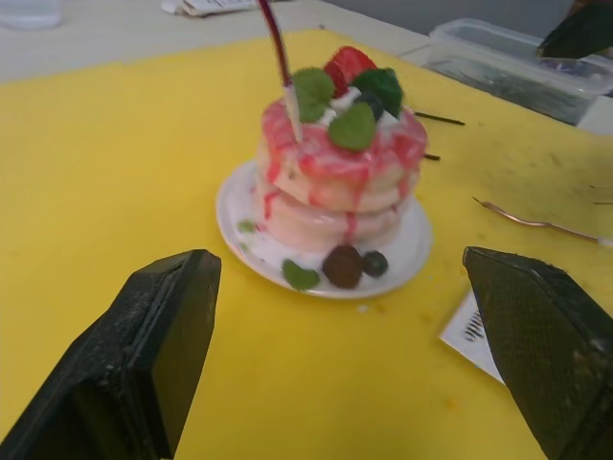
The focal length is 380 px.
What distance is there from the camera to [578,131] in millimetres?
374

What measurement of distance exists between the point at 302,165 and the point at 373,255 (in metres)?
0.056

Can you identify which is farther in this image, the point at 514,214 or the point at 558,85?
the point at 558,85

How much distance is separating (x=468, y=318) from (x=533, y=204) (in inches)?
5.27

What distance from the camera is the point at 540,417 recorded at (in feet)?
0.229

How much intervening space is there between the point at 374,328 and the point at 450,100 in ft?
0.988

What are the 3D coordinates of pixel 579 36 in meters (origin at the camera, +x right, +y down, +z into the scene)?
(0.148, -0.104, 0.202)

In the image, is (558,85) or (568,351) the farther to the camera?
(558,85)

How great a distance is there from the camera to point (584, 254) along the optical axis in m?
0.235

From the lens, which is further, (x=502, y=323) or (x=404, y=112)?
(x=404, y=112)

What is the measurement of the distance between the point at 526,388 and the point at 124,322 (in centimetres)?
7.7

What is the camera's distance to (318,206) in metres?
0.170

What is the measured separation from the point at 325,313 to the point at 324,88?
10.2 centimetres

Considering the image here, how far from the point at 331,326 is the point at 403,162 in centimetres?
8.1

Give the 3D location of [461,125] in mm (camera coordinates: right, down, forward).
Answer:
(142, -97, 346)

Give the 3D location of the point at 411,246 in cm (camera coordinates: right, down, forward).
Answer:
(5.5, 0.9, 20.0)

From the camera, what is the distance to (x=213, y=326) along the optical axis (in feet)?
0.314

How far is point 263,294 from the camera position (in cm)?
18.3

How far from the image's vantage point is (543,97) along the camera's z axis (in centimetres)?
42.4

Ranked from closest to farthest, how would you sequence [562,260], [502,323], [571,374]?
[571,374]
[502,323]
[562,260]

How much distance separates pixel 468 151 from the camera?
0.311m

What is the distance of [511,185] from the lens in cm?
28.2

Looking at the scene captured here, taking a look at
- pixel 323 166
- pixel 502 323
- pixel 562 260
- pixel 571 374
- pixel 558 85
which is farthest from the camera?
pixel 558 85
